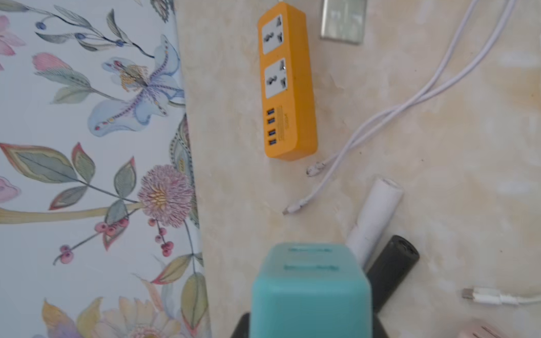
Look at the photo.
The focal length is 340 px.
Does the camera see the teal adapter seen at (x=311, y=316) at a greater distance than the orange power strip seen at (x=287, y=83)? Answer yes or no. no
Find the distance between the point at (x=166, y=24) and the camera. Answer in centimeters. 68 cm
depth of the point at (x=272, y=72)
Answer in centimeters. 37 cm
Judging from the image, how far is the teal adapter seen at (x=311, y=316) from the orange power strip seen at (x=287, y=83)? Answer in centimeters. 30 cm
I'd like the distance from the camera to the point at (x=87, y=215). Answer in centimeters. 46 cm
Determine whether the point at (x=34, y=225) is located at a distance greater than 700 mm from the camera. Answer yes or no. no
